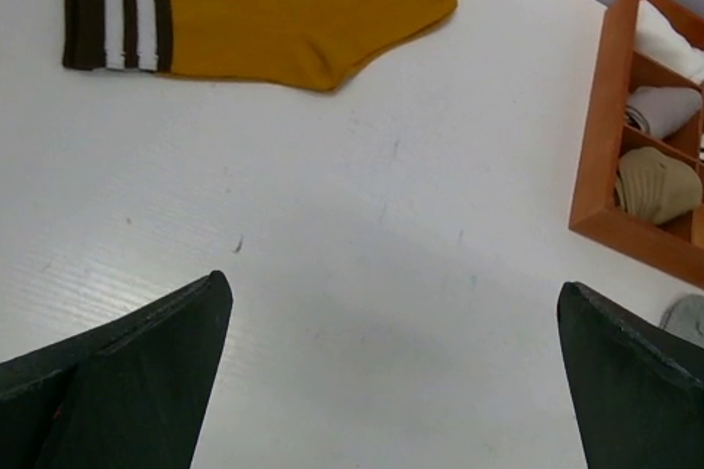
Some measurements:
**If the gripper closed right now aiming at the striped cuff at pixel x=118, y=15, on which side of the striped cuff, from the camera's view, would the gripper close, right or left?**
Right

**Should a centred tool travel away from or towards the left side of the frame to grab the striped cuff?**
Towards

